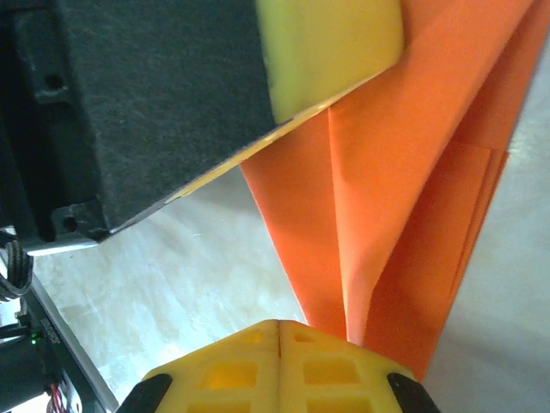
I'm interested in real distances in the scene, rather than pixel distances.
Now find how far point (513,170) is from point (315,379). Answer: 2.3 in
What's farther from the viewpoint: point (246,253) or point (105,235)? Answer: point (246,253)
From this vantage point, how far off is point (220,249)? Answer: 5.4 in
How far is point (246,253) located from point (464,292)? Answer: 2.9 in
